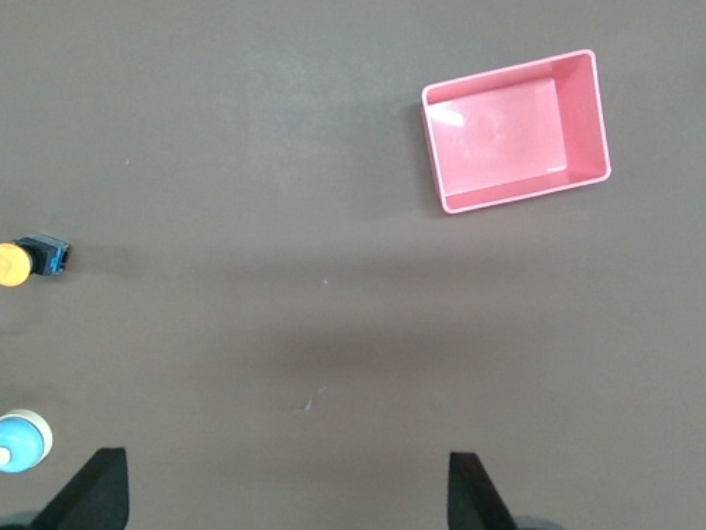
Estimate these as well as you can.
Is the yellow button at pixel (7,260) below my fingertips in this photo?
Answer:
No.
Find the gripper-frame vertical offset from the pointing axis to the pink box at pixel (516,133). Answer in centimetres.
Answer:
Up 14.4 cm.
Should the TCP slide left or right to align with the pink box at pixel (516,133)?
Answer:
Right.
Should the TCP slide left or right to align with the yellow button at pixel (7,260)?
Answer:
Left.
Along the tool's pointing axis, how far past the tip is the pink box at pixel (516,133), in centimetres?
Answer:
~37.4 cm.
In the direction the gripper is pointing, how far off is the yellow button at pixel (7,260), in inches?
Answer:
~12.7 in.
